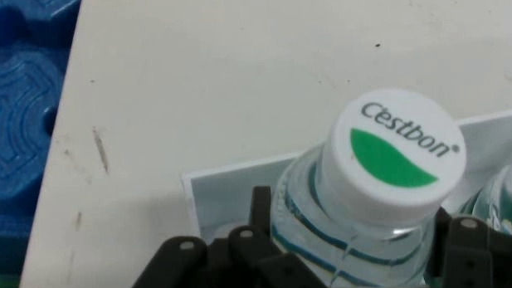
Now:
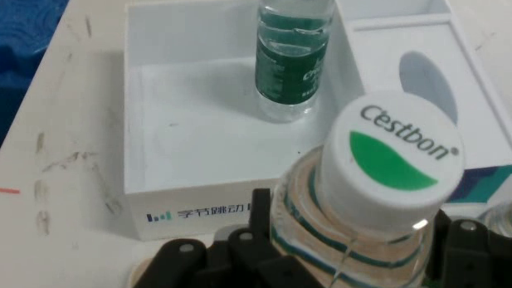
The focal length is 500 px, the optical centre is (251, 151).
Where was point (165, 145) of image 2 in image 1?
out of view
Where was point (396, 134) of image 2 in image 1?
moved
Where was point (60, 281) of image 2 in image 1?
out of view
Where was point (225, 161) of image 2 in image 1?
out of view
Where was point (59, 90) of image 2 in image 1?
out of view
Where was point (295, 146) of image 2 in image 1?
out of view
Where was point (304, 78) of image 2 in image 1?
out of view
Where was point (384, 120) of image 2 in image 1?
moved
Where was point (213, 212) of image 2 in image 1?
out of view
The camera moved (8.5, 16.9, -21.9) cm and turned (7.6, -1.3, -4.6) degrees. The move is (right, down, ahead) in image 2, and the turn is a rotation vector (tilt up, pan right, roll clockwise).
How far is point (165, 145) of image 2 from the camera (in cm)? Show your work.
Same point in image 1: out of view, so can't triangulate
Depth by eye ~ 45.7 cm
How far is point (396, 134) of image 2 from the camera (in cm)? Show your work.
Same point in image 1: it moved, so can't triangulate
Depth by eye ~ 13.2 cm
